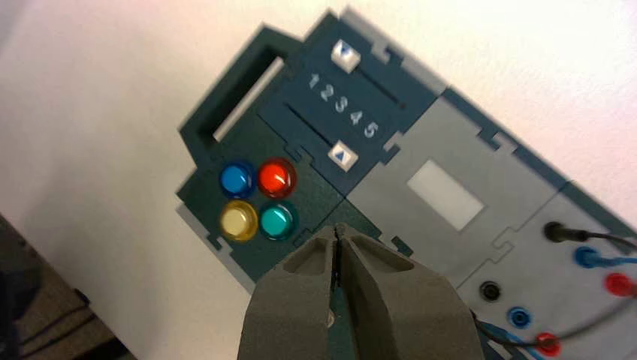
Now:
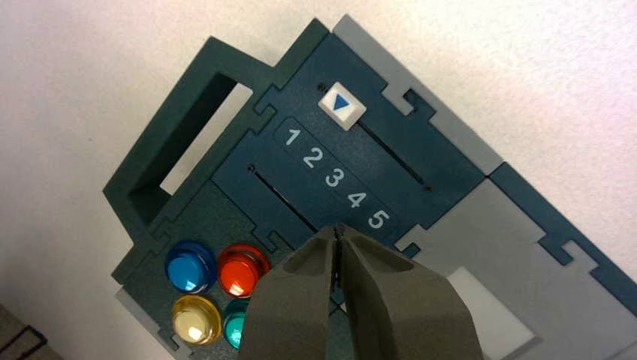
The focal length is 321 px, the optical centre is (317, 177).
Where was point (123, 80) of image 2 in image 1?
[184, 80]
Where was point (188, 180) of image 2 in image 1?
[241, 117]
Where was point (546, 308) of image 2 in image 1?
[489, 182]
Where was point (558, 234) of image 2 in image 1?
[490, 128]
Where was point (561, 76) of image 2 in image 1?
[497, 61]
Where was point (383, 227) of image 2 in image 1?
[374, 136]
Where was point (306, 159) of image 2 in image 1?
[322, 93]
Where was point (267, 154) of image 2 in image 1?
[296, 93]
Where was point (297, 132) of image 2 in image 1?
[316, 76]
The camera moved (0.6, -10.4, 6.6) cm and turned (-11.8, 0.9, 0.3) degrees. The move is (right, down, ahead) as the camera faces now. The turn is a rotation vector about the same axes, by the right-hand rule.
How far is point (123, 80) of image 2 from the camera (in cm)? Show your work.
Match in image 1: (184, 80)
Lens distortion: small
Without the rotation = (184, 80) rotated by (11.8, -0.9, -0.3) degrees = (165, 2)
Parallax in y = 2 - 80 = -78 px
Pixels from centre = 2 - 177 = -175 px
Depth = (focal length · move down - pixels from centre · move ahead) / parallax = (321 · (-10.4) - (-175) · 6.6) / (-78) = (-3338.4 - (-1155)) / (-78) = -2183.4 / (-78) = 28.0 cm
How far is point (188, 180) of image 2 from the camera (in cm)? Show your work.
Match in image 1: (241, 117)
Lens distortion: small
Without the rotation = (241, 117) rotated by (11.8, -0.9, -0.3) degrees = (230, 45)
Parallax in y = 45 - 180 = -135 px
Pixels from centre = 45 - 177 = -132 px
Depth = (focal length · move down - pixels from centre · move ahead) / parallax = (321 · (-10.4) - (-132) · 6.6) / (-135) = (-3338.4 - (-871.2)) / (-135) = -2467.2 / (-135) = 18.3 cm
